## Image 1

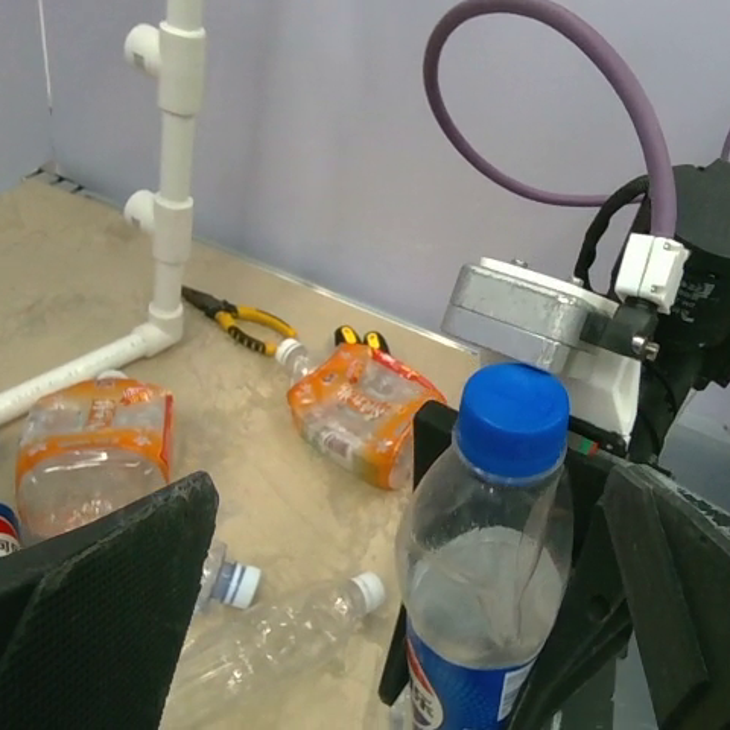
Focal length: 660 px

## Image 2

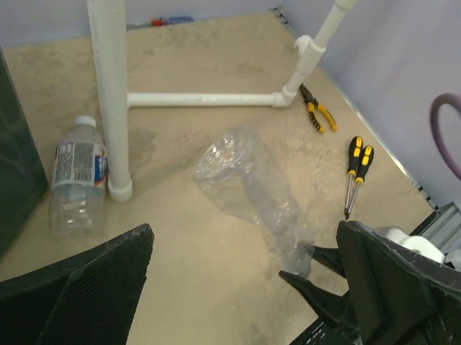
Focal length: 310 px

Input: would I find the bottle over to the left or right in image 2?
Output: left
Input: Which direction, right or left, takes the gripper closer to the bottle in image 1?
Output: right
